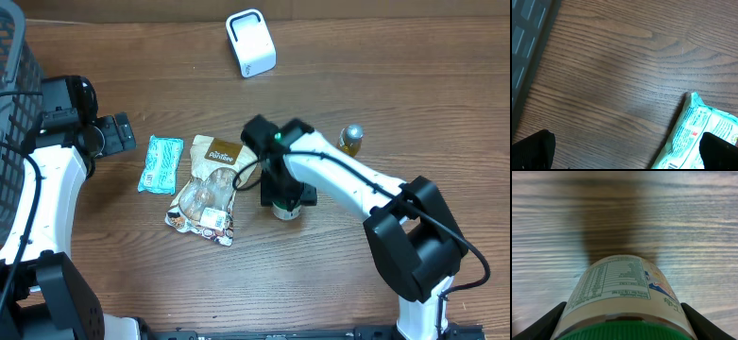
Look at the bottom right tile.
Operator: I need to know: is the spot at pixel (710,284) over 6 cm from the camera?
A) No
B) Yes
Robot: B
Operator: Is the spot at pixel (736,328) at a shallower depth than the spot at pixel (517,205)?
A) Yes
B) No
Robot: B
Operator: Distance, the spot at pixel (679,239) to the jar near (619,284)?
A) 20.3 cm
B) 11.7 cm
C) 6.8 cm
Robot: C
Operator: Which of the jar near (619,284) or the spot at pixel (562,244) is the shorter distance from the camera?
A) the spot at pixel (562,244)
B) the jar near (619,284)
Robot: B
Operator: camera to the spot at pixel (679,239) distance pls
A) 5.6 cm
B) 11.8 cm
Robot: B
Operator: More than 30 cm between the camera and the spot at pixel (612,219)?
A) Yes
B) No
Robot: B
